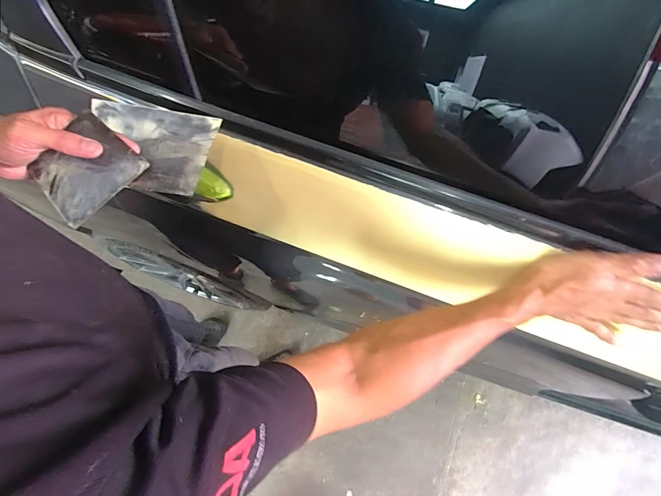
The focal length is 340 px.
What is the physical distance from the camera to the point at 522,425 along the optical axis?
1209 millimetres

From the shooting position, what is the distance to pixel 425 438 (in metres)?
1.187

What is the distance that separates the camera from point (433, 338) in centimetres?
35.6

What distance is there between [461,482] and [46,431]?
1333 millimetres

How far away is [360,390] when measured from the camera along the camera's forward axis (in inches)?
12.73

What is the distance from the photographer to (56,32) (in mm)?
453

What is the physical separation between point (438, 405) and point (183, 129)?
120.2 cm

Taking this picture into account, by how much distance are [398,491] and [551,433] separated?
0.561 metres

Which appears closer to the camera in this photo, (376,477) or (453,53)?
(453,53)

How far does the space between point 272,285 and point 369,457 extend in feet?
2.398

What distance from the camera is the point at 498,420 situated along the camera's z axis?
123.6 centimetres

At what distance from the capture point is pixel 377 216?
1.506 feet

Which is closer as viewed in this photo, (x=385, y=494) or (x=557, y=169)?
(x=557, y=169)

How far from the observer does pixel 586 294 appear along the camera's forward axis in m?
0.382

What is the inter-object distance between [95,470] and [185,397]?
0.073m

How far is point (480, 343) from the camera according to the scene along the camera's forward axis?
0.376 metres

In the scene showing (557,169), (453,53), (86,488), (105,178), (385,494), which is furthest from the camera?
(385,494)

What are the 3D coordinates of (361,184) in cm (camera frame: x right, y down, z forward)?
(4.0, -8.0, 43.8)

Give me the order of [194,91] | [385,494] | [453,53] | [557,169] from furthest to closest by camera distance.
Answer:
[385,494] > [453,53] > [557,169] > [194,91]

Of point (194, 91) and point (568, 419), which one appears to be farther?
point (568, 419)

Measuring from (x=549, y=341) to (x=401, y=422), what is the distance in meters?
0.835

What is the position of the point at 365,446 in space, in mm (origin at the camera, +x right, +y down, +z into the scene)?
(122, 690, 1200)

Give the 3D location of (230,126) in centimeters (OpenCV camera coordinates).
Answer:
(-13.1, -16.0, 45.2)
